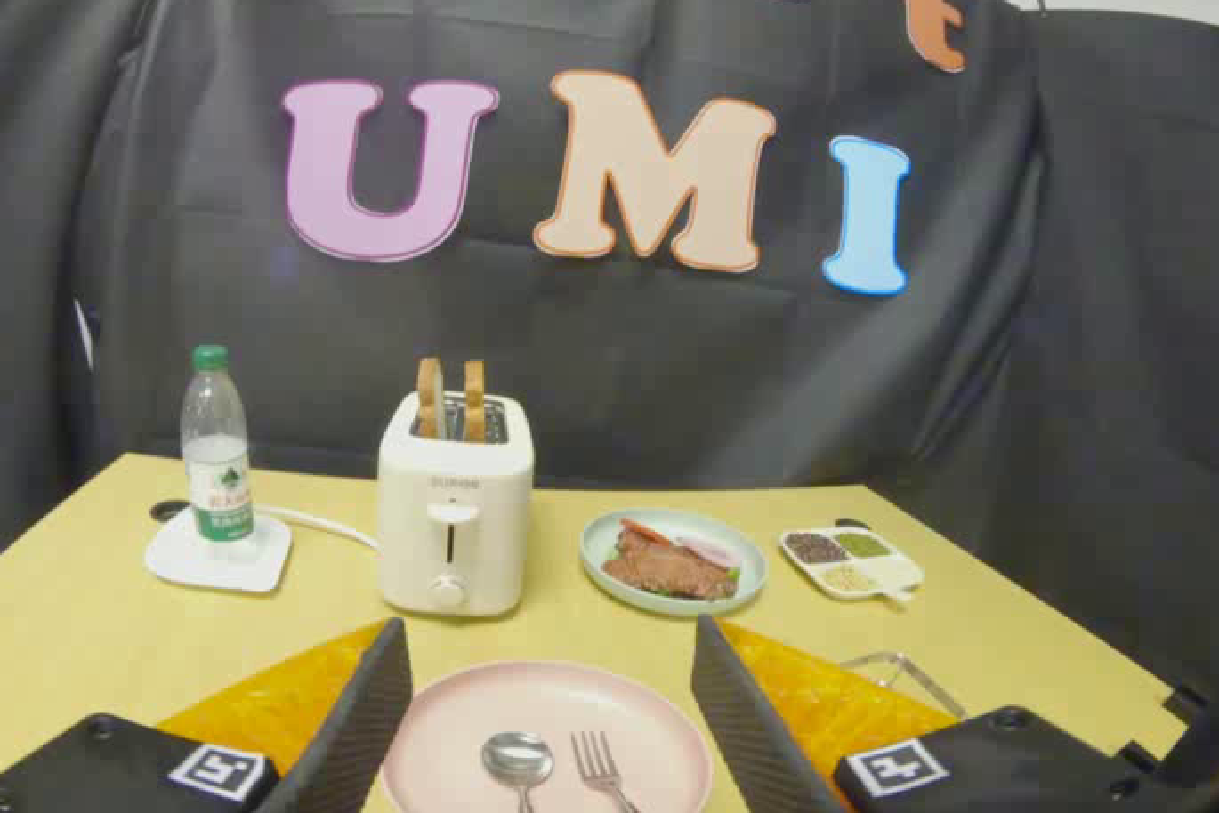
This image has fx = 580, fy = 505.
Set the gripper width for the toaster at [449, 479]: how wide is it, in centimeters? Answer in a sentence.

Edge to edge, the toaster at [449, 479] spans 11.5 cm.

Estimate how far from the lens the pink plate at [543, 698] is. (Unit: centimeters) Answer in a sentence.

Seen from the camera, the pink plate at [543, 698] lies at a depth of 35.9 cm.

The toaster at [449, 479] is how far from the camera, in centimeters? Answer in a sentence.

The z-distance from the camera to the toaster at [449, 479] is 41.3 cm.

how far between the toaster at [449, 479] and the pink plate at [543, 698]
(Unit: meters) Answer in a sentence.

The distance separating the toaster at [449, 479] and the pink plate at [543, 698] is roughly 0.194 m.

